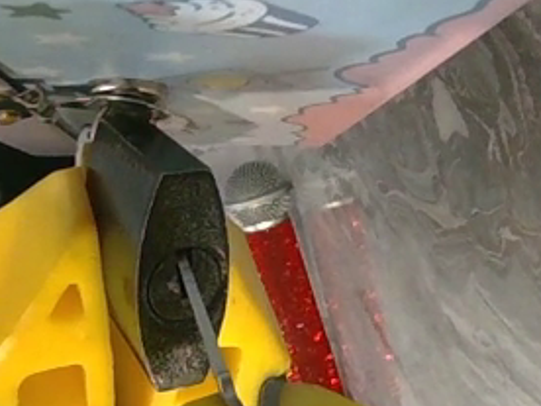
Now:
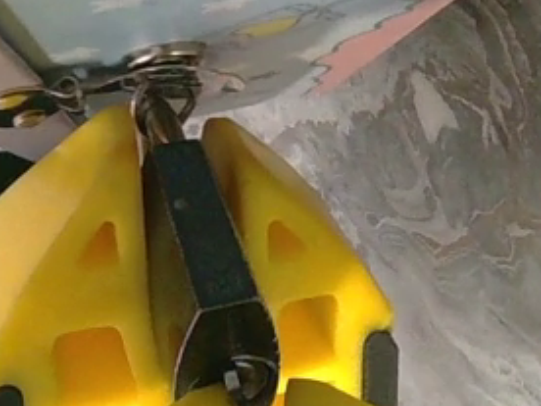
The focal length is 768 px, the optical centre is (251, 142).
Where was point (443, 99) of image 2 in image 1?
[458, 109]
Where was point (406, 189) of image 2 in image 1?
[417, 171]
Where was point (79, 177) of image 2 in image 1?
moved
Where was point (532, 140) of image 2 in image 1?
[528, 166]
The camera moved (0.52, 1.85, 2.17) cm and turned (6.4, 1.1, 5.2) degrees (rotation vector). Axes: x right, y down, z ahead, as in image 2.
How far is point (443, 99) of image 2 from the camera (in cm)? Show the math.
Same point in image 1: (458, 109)
Lens distortion: small
Corrected for the turn = (458, 109) rotated by (-6.4, -1.1, -5.2) degrees = (442, 177)
Parallax in y = 177 - 99 = 78 px
Pixels from centre = 177 - 142 = 35 px
Depth = (focal length × move down - pixels from centre × move ahead) / parallax = (768 × 1.85 - 35 × 2.17) / 78 = (1420.8 - 75.95) / 78 = 1344.85 / 78 = 17.2 cm
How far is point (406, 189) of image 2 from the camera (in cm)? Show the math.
Same point in image 1: (417, 171)
Lens distortion: small
Corrected for the turn = (417, 171) rotated by (-6.4, -1.1, -5.2) degrees = (409, 243)
Parallax in y = 243 - 189 = 54 px
Pixels from centre = 243 - 142 = 101 px
Depth = (focal length × move down - pixels from centre × move ahead) / parallax = (768 × 1.85 - 101 × 2.17) / 54 = (1420.8 - 219.17) / 54 = 1201.63 / 54 = 22.3 cm
